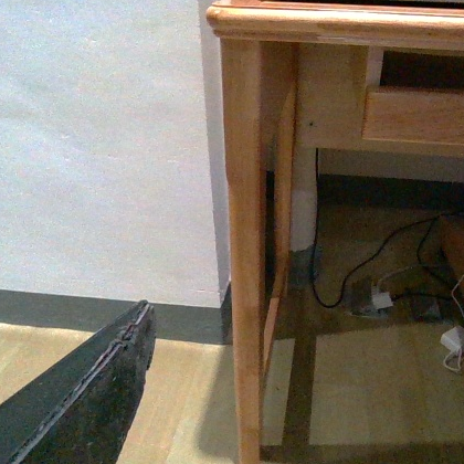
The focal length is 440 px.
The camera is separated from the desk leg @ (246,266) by 0.531 meters.
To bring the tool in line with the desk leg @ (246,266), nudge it left.
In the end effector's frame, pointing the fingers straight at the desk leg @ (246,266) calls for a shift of 0.060 meters left and 0.236 meters down.
